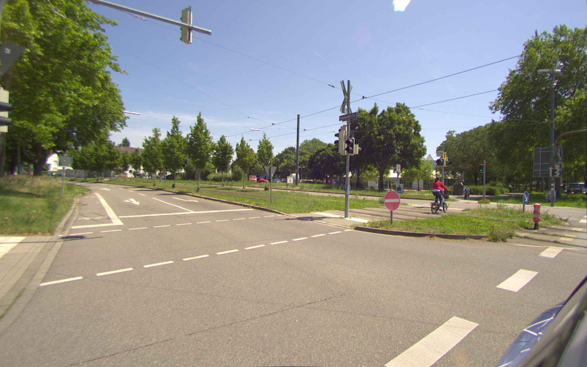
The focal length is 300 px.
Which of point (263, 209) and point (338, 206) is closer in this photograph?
point (263, 209)

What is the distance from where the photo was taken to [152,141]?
36.7 meters

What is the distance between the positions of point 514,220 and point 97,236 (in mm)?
14085

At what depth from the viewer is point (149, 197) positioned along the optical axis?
2269 centimetres

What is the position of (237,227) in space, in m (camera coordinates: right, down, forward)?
(-1.60, 1.40, 9.37)

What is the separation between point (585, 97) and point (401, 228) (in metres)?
31.0

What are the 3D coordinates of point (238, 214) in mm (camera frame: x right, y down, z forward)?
(-2115, 1378, 12490)

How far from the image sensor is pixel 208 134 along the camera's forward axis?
27.4 metres

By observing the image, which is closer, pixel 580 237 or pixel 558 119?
pixel 580 237

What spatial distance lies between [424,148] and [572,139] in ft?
48.6

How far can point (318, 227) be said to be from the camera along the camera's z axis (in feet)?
31.1

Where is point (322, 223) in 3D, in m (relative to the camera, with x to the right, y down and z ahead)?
(1.14, 1.42, 10.41)

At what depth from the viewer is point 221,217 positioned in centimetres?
1168

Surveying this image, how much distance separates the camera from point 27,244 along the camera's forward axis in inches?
259

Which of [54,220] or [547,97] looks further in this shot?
[547,97]

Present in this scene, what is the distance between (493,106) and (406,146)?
11031mm

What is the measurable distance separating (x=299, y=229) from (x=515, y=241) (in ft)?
18.2

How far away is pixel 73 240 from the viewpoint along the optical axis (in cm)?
716

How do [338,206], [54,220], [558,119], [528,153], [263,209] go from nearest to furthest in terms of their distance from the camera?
[54,220] → [263,209] → [338,206] → [558,119] → [528,153]

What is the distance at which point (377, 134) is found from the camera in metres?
41.4

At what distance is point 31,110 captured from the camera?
80.9 ft

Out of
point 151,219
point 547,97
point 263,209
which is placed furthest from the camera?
point 547,97

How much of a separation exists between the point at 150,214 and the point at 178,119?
2269 cm
